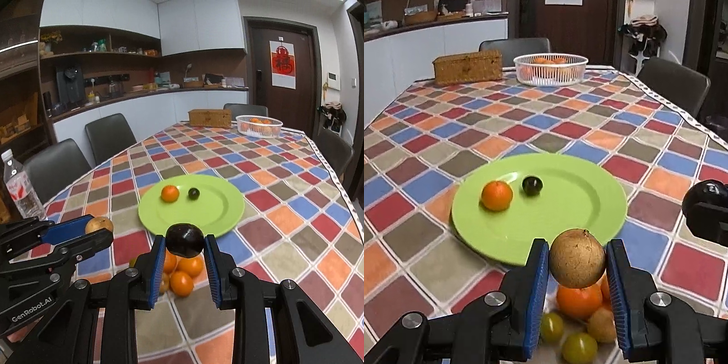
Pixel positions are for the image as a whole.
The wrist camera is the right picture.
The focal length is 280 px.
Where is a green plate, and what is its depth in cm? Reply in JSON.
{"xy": [576, 213], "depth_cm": 34.9}
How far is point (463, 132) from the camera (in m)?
0.555
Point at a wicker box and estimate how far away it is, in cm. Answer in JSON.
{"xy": [468, 66], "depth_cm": 88.7}
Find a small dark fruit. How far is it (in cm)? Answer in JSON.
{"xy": [532, 184], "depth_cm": 36.6}
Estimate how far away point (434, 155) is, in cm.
47.0
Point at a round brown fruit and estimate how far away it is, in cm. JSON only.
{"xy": [577, 257], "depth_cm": 11.4}
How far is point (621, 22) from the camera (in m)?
2.155
